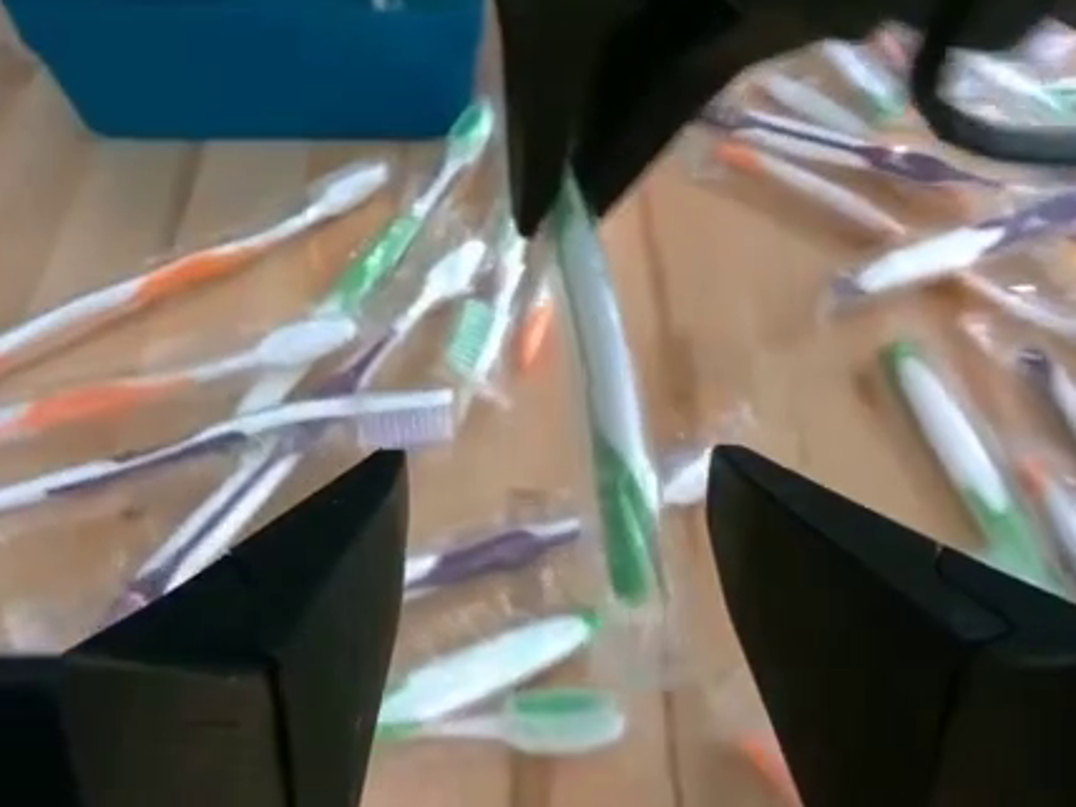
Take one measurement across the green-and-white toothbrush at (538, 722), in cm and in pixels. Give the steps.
Real size: about 5.1 cm
Edge pixels: (428, 722), (624, 722)
Size in the image = 624 - 428 = 196 px
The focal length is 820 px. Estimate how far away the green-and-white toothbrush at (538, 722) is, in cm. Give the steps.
Distance from the camera = focal length * real size / size in the image = 820 * 5.1 / 196 = 21.3 cm
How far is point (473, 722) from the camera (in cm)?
21.6
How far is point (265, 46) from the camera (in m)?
0.311
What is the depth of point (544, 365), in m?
0.288
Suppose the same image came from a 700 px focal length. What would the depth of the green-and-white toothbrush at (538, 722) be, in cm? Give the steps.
Distance from the camera = focal length * real size / size in the image = 700 * 5.1 / 196 = 18.2 cm
